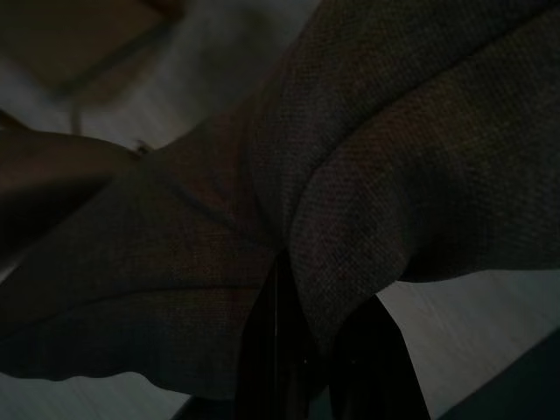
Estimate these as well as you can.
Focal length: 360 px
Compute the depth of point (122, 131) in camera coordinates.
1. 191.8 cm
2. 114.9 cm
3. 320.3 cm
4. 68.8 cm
4
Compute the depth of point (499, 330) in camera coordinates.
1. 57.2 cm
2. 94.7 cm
1
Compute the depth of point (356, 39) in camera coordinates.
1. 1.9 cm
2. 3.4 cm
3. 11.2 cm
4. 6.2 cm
4
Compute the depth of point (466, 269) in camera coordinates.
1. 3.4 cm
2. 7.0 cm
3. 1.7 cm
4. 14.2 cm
2
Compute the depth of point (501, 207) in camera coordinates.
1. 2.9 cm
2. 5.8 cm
2
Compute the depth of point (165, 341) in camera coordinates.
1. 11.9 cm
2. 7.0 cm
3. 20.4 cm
1
